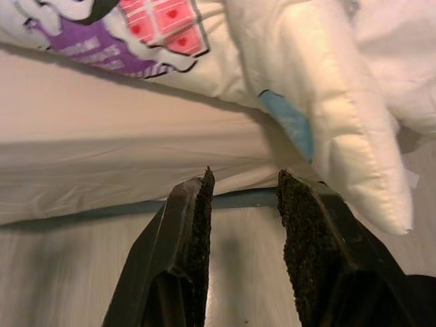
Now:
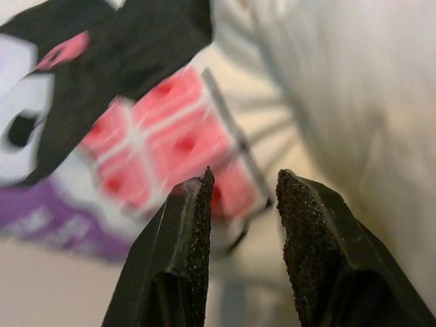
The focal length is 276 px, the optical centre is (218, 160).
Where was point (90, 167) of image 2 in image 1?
[123, 18]
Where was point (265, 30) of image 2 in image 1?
out of view
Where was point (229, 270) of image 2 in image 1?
[187, 82]
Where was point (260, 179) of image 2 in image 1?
[205, 36]
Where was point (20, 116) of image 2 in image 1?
out of view
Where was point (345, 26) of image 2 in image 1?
out of view
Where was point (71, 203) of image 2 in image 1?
[111, 36]
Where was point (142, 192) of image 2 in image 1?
[150, 35]
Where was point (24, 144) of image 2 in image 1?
out of view
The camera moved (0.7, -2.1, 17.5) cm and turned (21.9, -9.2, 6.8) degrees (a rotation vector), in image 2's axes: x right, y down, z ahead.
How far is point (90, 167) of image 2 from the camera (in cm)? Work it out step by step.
In image 1: (123, 18)
Lens distortion: small
Without the rotation = (123, 18) rotated by (-21.9, 9.2, -6.8) degrees = (170, 145)
Parallax in x = 170 − 90 = 80 px
Pixels from centre = 170 − 218 = -48 px
Depth = (focal length × move right − pixels from centre × move ahead) / parallax = (276 × 0.7 − (-48) × 17.5) / 80 = (193.2 − (-840)) / 80 = 1033.2 / 80 = 12.9 cm
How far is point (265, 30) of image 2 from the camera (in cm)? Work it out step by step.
In image 1: out of view, so can't triangulate
Depth ≈ 11.1 cm
